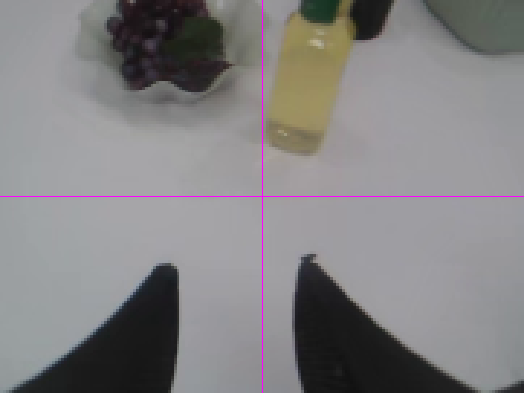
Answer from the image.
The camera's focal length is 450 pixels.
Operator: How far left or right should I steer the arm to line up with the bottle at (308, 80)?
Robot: Right: 6.5 cm
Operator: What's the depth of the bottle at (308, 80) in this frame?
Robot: 39.7 cm
